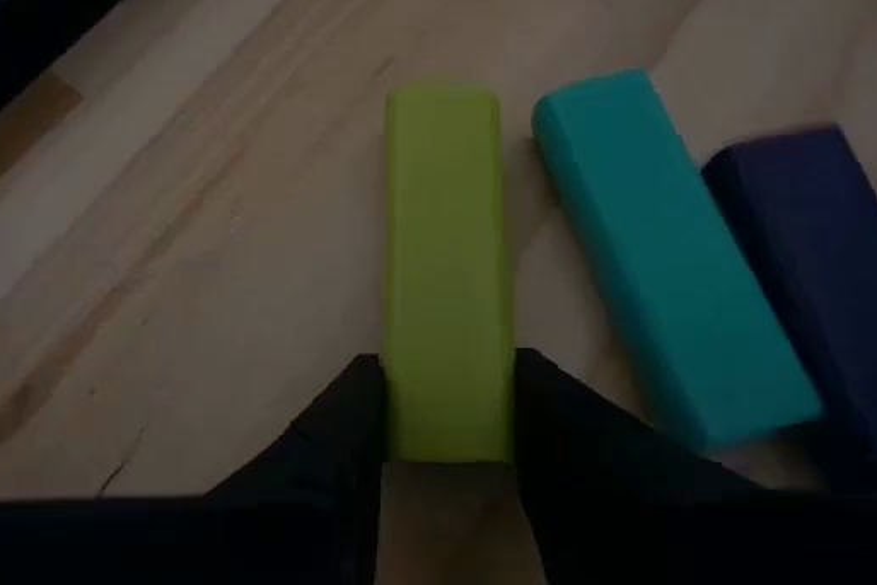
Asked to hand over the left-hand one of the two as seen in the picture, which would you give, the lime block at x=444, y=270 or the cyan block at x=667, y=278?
the lime block
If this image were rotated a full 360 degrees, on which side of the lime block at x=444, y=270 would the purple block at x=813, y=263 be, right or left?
right
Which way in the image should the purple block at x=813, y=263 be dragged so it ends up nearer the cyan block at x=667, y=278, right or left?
left
